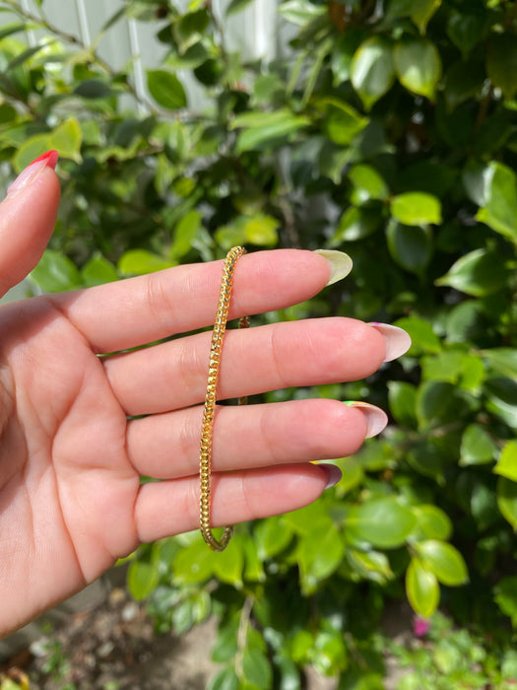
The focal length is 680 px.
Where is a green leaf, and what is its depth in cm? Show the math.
Location: (266, 128)
Opposite edges: (238, 134), (308, 119)
Span in pixels = √((308 - 238)² + (134 - 119)²) = 72 px
True span ≈ 5.5 cm
Depth = focal length × true span / span in pixels = 680 × 5.5 / 72 = 51.9 cm
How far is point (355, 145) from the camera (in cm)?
51.6
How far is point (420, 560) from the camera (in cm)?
60.4
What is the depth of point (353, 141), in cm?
51.6
